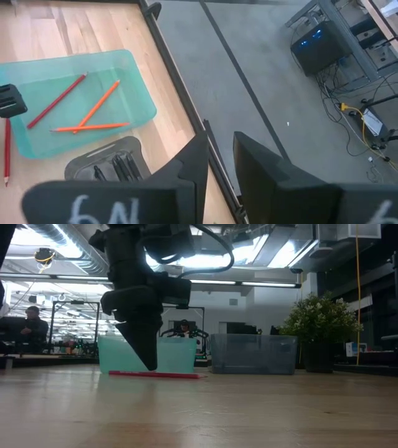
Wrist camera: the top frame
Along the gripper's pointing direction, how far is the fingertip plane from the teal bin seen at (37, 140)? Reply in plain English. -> I'd say 25.4 centimeters.
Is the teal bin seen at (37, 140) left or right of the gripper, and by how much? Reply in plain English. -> I'd say 33.3 centimeters left.
